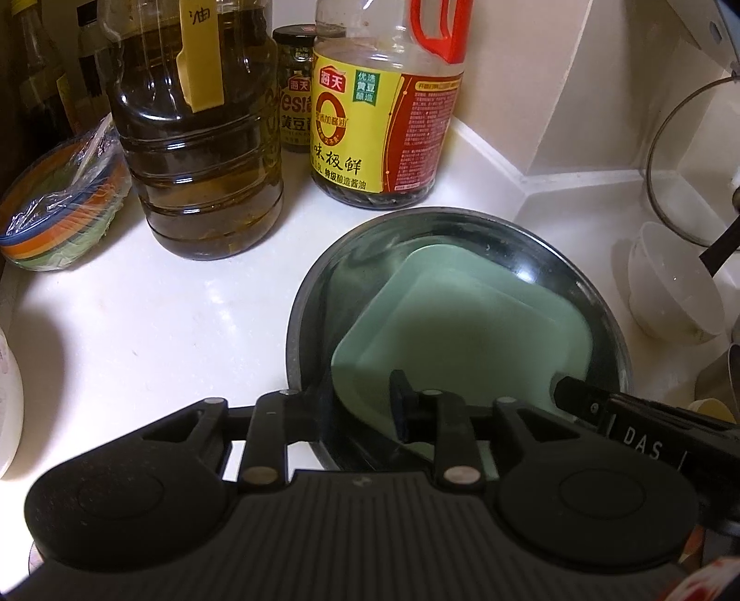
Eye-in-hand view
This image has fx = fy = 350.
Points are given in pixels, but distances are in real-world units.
Measured point to point, the point at (592,383) and the point at (97,403) are 31.5 centimetres apart.
The estimated depth of the point at (467,309) from the camera is 22.2 centimetres.
The point at (97,403) has a depth from the camera of 15.9 centimetres.
The distance from the camera to the point at (592,383) is 18.0 centimetres.
The distance between the camera and the point at (294,221) comes out to 26.4 centimetres.
